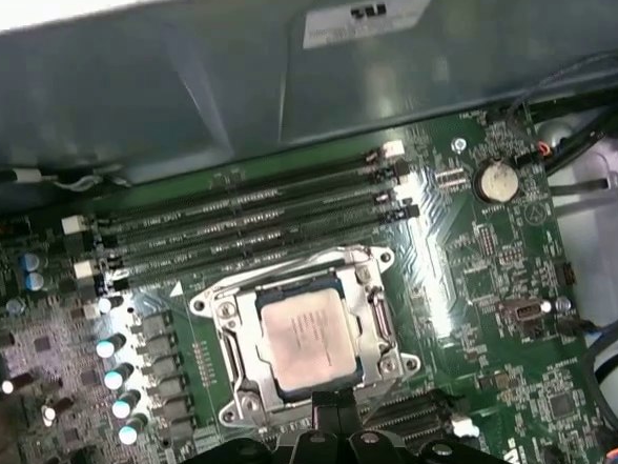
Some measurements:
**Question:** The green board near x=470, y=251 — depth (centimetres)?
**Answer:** about 21.5 cm

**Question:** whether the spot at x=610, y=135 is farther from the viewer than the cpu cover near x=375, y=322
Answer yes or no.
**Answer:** yes

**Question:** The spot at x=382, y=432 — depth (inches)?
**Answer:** about 4.6 in

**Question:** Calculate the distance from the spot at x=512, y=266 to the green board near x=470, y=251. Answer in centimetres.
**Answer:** about 2.5 cm

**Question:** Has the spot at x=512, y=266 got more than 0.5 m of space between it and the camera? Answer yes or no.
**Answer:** no

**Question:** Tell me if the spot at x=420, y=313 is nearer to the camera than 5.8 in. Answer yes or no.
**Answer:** no

